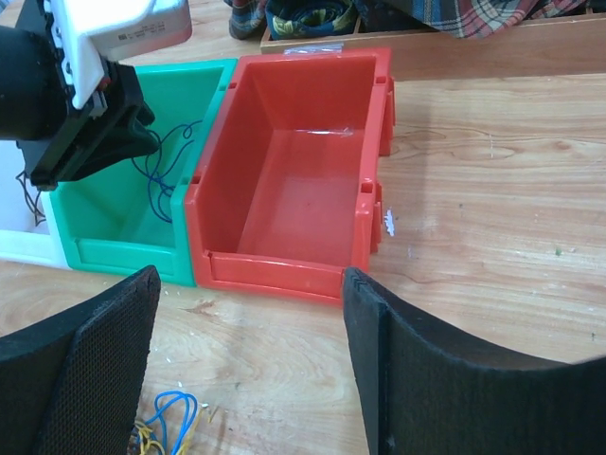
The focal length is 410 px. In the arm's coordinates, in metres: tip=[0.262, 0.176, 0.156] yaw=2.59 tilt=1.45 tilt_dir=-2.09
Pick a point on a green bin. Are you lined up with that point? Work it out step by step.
Green bin: pixel (119, 215)
Spot straight below the gripper: (323, 372)
Error right in the picture ~ -0.175 m
Error up in the picture ~ 0.146 m
Picture right, in the arm's axes = (cos(yaw), sin(yaw)) = (cos(2.59), sin(2.59)) = (-0.852, 0.524)
Picture up, in the arm's axes = (-sin(yaw), cos(yaw)) = (-0.524, -0.852)
Move = error right * picture right + error up * picture up = -0.175 * (-0.852, 0.524) + 0.146 * (-0.524, -0.852) = (0.073, -0.216) m
New position = tip + move = (0.262, 0.176) + (0.073, -0.216) = (0.335, -0.040) m
Distance to move = sqrt(0.073**2 + (-0.216)**2) = 0.228 m
Lined up (within 0.02 m)? 0.228 >= 0.02, so no
